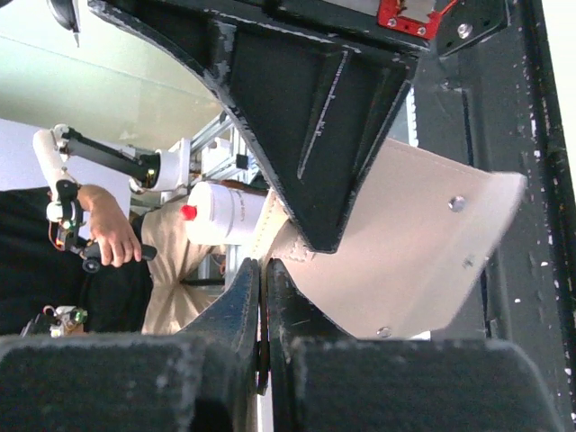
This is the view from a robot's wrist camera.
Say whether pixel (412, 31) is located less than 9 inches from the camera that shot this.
Yes

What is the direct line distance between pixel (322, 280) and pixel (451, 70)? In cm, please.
Roughly 35.3 centimeters.

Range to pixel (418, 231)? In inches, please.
6.5 inches or so.

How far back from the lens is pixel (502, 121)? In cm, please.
It's 37.7 centimeters away.

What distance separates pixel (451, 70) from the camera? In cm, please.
That's 42.7 centimeters.

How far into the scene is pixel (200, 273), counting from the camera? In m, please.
1.007 meters, roughly.

